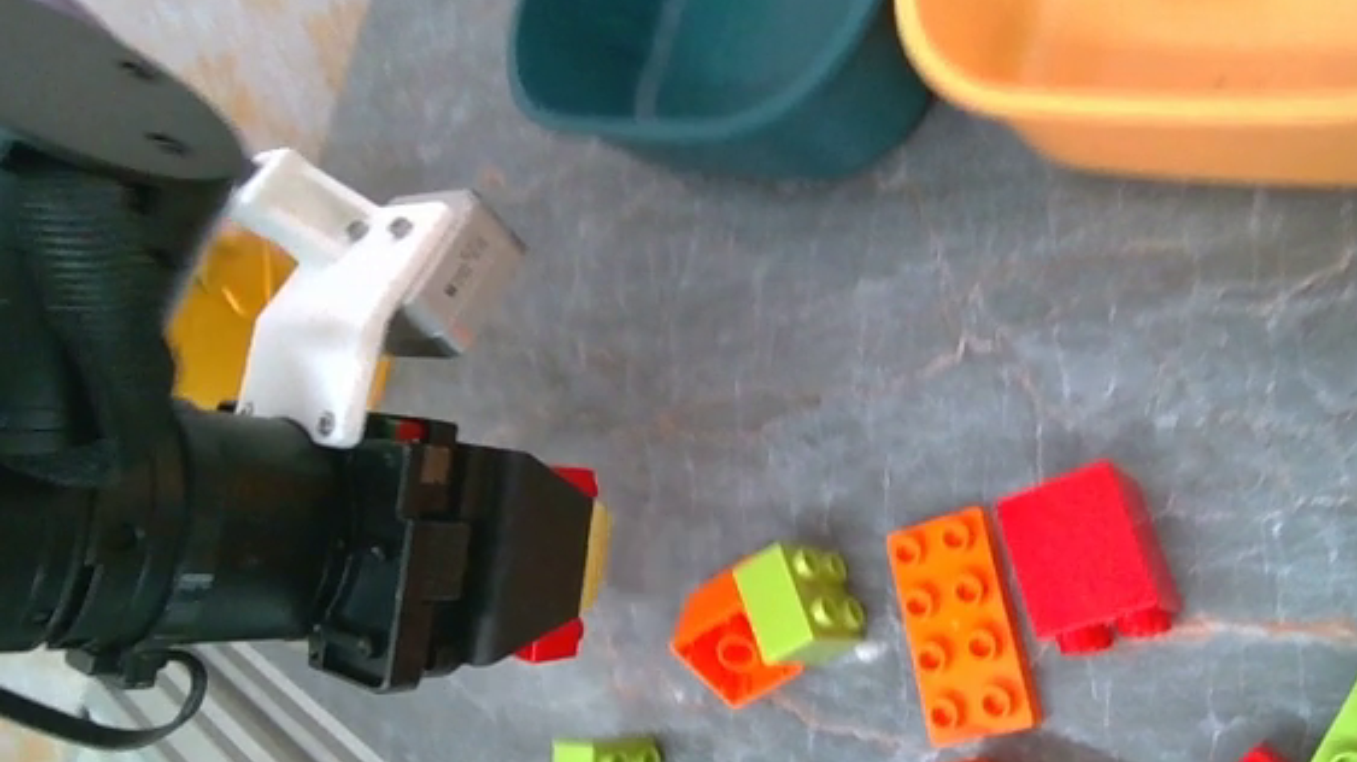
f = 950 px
Can you tell how far the orange lego at (967, 647) is from the camera?
About 266 mm

Seen from the camera, which is farther off, the red lego at (1078, 536) or the lime green brick at (806, 620)?
The lime green brick

open gripper how much for the orange lego at (967, 647)?
About 32 mm

How long is the orange lego at (967, 647) at its longest point?
About 62 mm

